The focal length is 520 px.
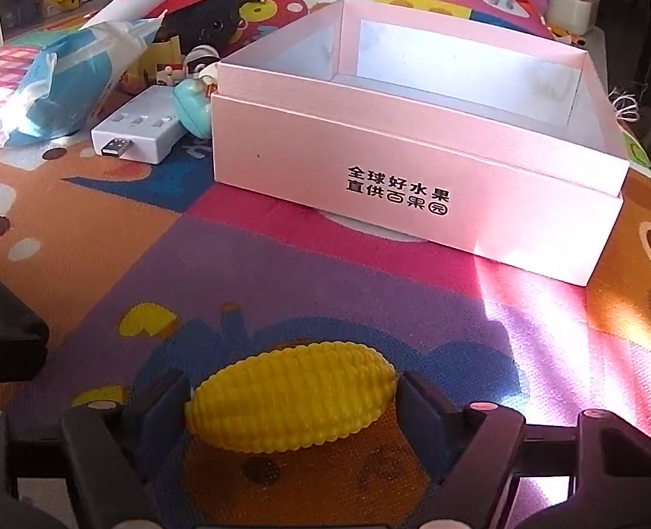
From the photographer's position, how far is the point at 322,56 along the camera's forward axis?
0.368 meters

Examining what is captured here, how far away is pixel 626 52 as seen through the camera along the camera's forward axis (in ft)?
8.532

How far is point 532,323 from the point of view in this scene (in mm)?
213

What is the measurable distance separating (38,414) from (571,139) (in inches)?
14.85

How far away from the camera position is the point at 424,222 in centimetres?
24.4

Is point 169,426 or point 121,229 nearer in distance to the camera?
point 169,426

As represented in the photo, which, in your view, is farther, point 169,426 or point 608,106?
point 608,106

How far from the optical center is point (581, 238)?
21.9cm

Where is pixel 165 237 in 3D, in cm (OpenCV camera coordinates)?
(-7.6, -1.3, 24.0)

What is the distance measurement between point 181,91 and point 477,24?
0.734 ft

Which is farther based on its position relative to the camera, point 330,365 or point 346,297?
point 346,297

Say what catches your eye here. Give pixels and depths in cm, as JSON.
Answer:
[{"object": "pink open box", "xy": [424, 176], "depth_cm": 22.9}, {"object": "yellow corn toy", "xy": [290, 400], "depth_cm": 12.0}]

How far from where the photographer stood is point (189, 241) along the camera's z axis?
240 millimetres

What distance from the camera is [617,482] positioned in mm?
64

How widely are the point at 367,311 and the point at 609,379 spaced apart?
10.8cm

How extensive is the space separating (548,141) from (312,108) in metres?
0.106

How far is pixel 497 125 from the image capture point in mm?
206

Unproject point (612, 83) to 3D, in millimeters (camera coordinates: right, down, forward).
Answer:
(1420, -876, 2187)
